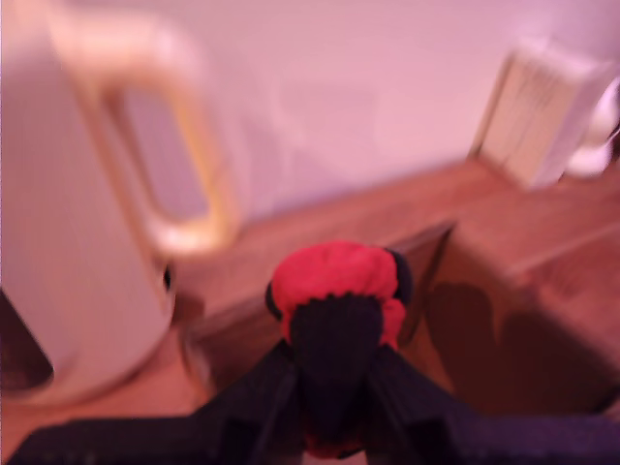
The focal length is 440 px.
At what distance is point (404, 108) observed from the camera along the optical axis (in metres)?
0.482

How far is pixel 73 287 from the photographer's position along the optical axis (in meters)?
0.253

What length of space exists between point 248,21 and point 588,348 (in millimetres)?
315

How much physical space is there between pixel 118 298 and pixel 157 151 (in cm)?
14.1

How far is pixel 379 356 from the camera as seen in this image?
10.2 cm

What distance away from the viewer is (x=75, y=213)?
23.2cm

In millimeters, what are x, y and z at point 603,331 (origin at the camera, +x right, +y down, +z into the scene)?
(254, 84, 385)

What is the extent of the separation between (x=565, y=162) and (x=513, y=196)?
8.8 cm

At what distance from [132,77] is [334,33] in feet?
0.742

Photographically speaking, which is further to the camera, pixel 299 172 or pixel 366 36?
pixel 299 172

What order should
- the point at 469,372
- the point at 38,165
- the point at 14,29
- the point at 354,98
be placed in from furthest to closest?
the point at 354,98, the point at 469,372, the point at 38,165, the point at 14,29

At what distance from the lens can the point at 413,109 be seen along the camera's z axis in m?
0.489

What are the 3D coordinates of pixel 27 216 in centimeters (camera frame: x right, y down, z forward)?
(-13.7, -0.9, 21.2)

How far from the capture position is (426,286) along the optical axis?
0.271 meters

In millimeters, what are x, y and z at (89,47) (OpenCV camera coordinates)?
(-98, -83, 193)

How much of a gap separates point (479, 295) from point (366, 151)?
0.987 ft

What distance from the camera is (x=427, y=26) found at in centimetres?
42.1

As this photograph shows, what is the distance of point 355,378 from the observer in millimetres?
94

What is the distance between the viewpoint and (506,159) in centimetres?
55.7

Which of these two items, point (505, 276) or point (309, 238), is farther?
point (309, 238)

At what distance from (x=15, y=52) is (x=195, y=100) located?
0.241ft

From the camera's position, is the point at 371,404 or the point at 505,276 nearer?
the point at 371,404

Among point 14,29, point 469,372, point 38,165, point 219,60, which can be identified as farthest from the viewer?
point 219,60
